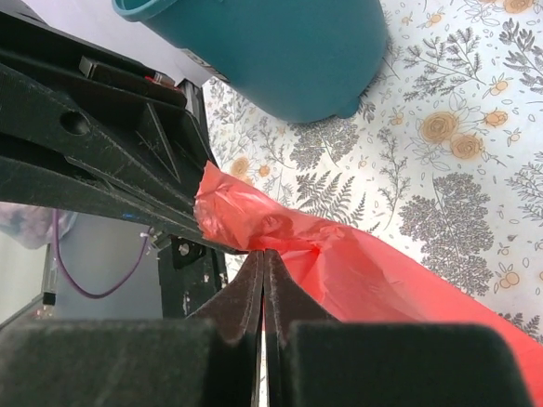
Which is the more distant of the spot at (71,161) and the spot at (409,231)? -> spot at (409,231)
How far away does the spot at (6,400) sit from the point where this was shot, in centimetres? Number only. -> 2.9
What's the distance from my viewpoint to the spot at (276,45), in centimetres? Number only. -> 37.4
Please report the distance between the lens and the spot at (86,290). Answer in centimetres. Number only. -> 76.4
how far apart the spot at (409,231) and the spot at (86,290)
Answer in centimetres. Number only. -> 67.6
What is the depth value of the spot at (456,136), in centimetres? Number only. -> 39.6
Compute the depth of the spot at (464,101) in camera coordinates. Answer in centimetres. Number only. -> 40.4
